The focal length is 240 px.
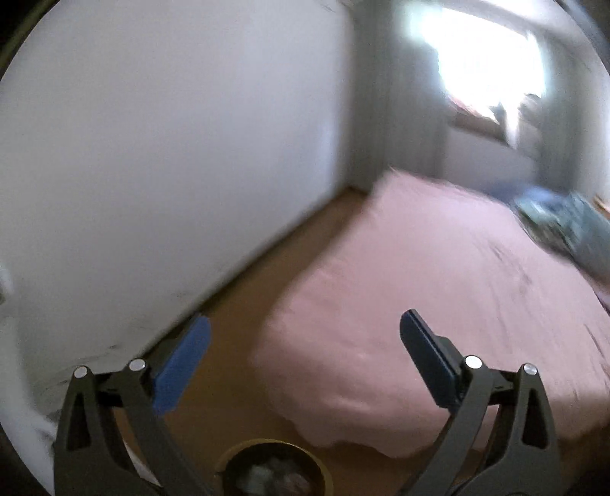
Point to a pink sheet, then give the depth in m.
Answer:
(439, 305), 0.539 m

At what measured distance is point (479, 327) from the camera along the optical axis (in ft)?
1.519

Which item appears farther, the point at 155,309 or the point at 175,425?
the point at 155,309

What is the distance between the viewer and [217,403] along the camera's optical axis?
70.0 cm

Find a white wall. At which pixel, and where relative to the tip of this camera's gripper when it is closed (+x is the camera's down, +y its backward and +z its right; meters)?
(172, 153), offset (-0.408, -0.585, -0.500)

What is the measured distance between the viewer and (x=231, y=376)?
809mm

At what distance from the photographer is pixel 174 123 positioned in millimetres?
674

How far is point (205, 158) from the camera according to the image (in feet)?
2.866

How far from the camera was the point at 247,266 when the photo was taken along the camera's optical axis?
1383 millimetres

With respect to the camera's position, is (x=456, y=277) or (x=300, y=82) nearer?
(x=456, y=277)

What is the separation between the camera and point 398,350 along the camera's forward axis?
441 millimetres

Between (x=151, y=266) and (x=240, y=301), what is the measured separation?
514mm

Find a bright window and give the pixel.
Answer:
[484,61]

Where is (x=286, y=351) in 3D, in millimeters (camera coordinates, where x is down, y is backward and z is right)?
(212, -475, -42)

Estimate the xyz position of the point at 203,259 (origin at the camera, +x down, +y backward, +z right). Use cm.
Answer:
(2.8, -104.2, -48.9)

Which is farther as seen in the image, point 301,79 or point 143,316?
point 301,79

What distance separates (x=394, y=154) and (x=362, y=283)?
2163mm

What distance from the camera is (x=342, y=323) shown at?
50.5 cm

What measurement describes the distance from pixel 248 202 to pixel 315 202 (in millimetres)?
878

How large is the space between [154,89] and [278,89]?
0.790 meters
